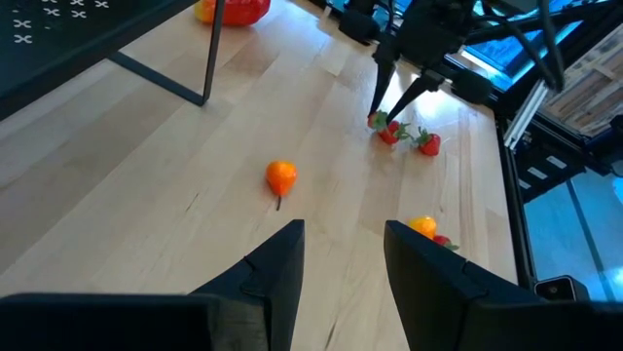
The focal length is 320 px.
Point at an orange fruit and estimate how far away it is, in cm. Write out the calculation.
Position in the image: (426, 225)
Edge pixels: (414, 218), (435, 231)
Size in pixels = √((435 - 414)² + (231 - 218)²) = 25 px
Physical size ≈ 2.7 cm
Distance = focal length · physical size / size in pixels = 320 · 2.7 / 25 = 34.6 cm
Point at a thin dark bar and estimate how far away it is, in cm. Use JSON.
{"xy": [127, 63], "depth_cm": 35.4}
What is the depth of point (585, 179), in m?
2.656
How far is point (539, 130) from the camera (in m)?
0.665
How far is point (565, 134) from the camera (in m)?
0.691
